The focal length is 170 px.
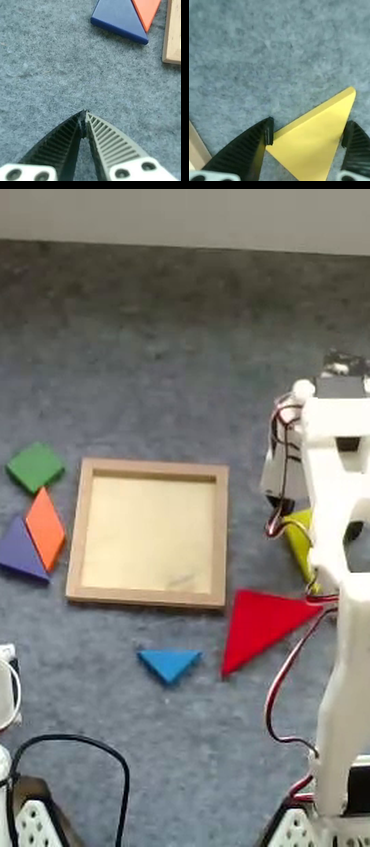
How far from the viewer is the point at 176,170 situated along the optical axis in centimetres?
12.4

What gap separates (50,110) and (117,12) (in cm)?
9.2

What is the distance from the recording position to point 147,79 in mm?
134

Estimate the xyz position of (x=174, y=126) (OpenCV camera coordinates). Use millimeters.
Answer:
(64, 27, 128)

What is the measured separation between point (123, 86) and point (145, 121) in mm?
31

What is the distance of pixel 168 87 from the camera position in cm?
13.2

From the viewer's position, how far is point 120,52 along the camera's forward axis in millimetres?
136

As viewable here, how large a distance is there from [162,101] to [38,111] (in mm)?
97

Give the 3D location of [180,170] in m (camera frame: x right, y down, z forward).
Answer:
(0.066, 0.059, 0.124)

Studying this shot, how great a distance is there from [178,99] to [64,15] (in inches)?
4.52

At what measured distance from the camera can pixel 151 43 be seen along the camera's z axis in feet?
0.447

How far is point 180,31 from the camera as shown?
0.431ft

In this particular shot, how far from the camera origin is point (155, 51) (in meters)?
0.137

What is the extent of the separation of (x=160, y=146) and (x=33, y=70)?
4.53 inches

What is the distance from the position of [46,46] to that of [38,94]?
4.0 centimetres

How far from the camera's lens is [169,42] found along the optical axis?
0.420 feet

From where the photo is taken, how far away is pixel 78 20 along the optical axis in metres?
0.143

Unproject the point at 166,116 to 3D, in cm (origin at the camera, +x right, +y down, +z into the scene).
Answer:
(5.8, 2.0, 12.9)
